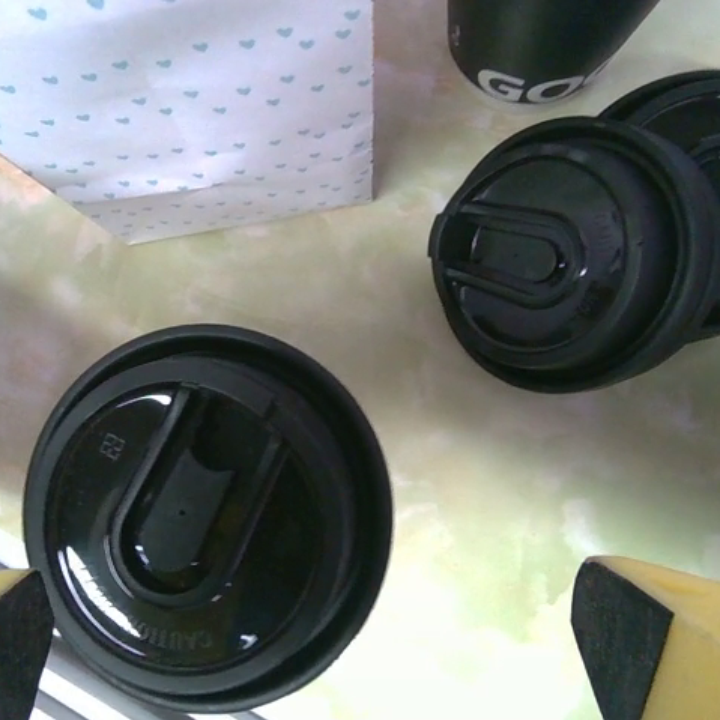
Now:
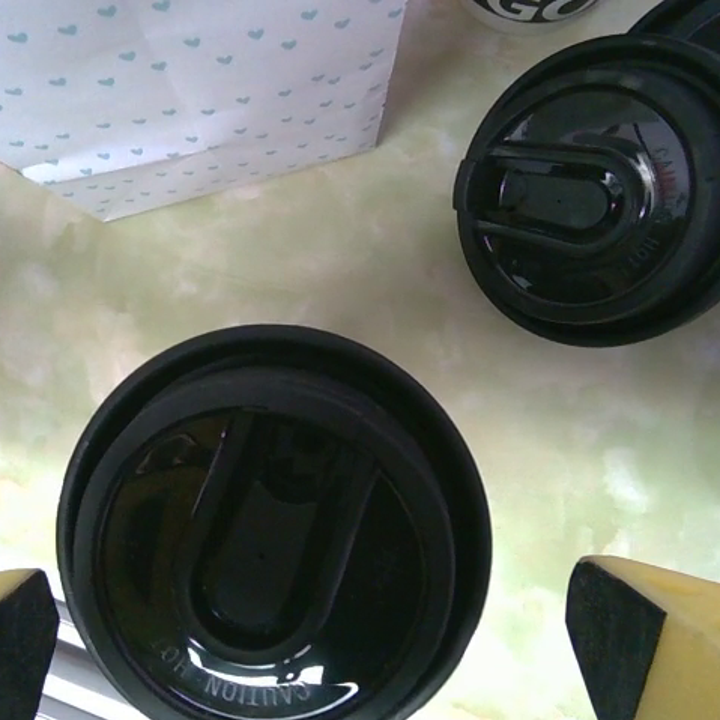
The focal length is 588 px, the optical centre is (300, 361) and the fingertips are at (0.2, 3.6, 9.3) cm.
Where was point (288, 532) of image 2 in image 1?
[207, 493]
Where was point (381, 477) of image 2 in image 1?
[289, 455]
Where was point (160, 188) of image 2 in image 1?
[176, 218]
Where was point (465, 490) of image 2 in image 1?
[373, 485]
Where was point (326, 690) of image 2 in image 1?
[226, 641]
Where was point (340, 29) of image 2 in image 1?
[317, 92]
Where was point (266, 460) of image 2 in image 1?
[197, 432]
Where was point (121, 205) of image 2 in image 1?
[142, 230]
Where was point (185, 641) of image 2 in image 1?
[110, 579]
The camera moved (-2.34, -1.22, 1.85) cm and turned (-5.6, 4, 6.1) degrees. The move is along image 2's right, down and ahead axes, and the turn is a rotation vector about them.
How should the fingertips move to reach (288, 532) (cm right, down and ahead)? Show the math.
In image 1: (207, 493)
Lens distortion: small
Corrected for the turn = (207, 493) rotated by (5.6, -4, -6.1) degrees = (178, 446)
Shift in x = 178 − 288 = -110 px
Pixels from centre = 178 − 300 = -122 px
Depth = (focal length × move right − pixels from centre × move ahead) / shift = (588 × (-2.34) − (-122) × 1.85) / (-110) = (-1375.92 − (-225.7)) / (-110) = -1150.22 / (-110) = 10.5 cm
Right of the camera = (x − centre x) × depth / focal length = (288 − 300) × 10.5 / 588 = -0.2 cm
Down from the camera = (y − centre y) × depth / focal length = (532 − 361) × 10.5 / 588 = 3.1 cm
Offset = (right, down, depth) − fingertips = (-0.2, 3.1, 10.5) − (0.2, 3.6, 9.3) = (-0.4, -0.5, 1.2) cm
Would closing now pinch that exact spot? maybe
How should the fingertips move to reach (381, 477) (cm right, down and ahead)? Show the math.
In image 1: (289, 455)
Lens distortion: small
Corrected for the turn = (289, 455) rotated by (5.6, -4, -6.1) degrees = (255, 400)
Shift in x = 255 − 381 = -126 px
Pixels from centre = 255 − 300 = -45 px
Depth = (focal length × move right − pixels from centre × move ahead) / shift = (588 × (-2.34) − (-45) × 1.85) / (-126) = (-1375.92 − (-83.25)) / (-126) = -1292.67 / (-126) = 10.3 cm
Right of the camera = (x − centre x) × depth / focal length = (381 − 300) × 10.3 / 588 = 1.4 cm
Down from the camera = (y − centre y) × depth / focal length = (477 − 361) × 10.3 / 588 = 2.0 cm
Offset = (right, down, depth) − fingertips = (1.4, 2.0, 10.3) − (0.2, 3.6, 9.3) = (1.2, -1.6, 1.0) cm
Would closing now pinch that exact spot? no
